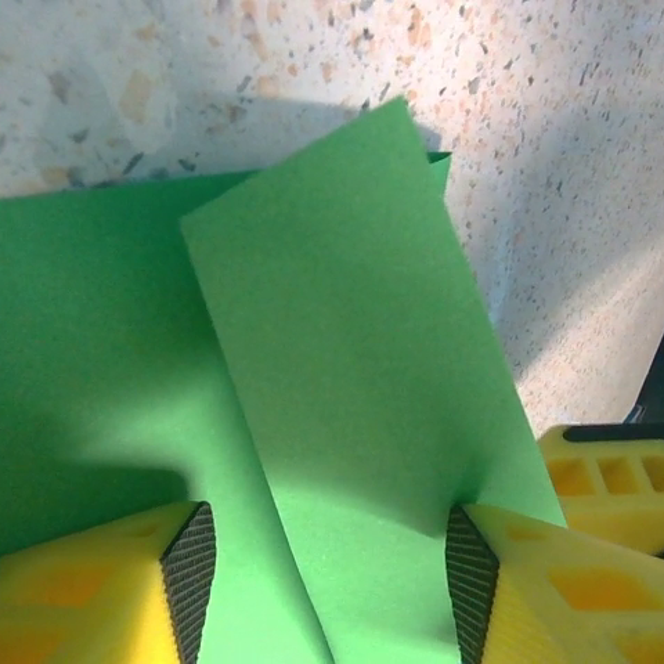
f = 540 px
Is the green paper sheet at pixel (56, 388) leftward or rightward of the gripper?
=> left
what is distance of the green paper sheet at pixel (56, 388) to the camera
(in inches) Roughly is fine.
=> 3 inches
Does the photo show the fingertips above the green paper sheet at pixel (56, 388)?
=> no
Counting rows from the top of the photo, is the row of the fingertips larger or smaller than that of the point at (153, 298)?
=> larger
